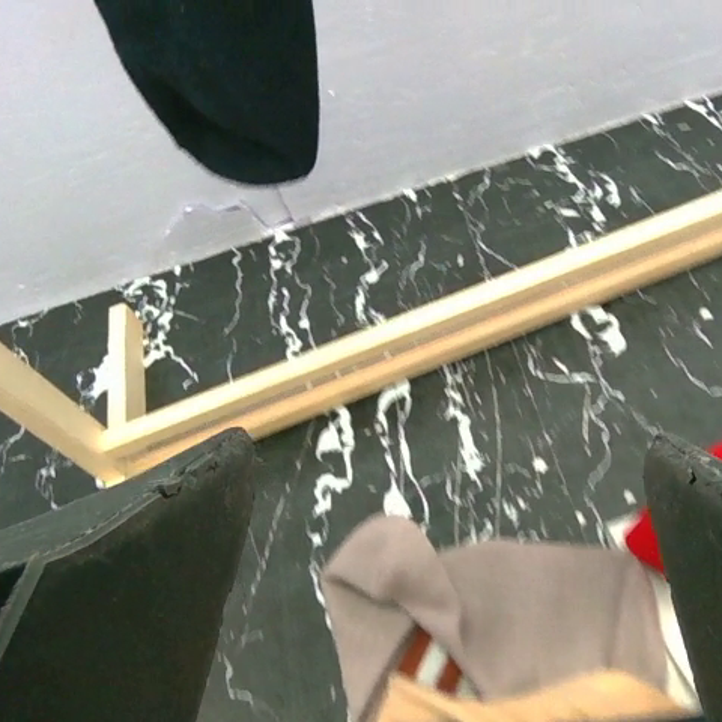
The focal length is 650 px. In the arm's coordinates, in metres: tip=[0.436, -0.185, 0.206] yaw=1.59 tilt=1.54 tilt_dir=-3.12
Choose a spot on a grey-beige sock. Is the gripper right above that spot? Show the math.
Grey-beige sock: at (533, 609)
Spot straight below the gripper: (526, 647)
Gap right in the picture: about 0.003 m
Gap up in the picture: about 0.017 m
Picture right, in the arm's axes = (cos(yaw), sin(yaw)) = (cos(1.59), sin(1.59)) = (-0.019, 1.000)
Picture up, in the arm's axes = (-sin(yaw), cos(yaw)) = (-1.000, -0.019)
Move = gap right * picture right + gap up * picture up = 0.003 * (-0.019, 1.000) + 0.017 * (-1.000, -0.019) = (-0.017, 0.003) m
Target = tip + move = (0.436, -0.185) + (-0.017, 0.003) = (0.419, -0.182) m
Distance to move = sqrt((-0.017)^2 + 0.003^2) = 0.017 m
Lined up (within 0.02 m)? 0.017 < 0.02, so yes
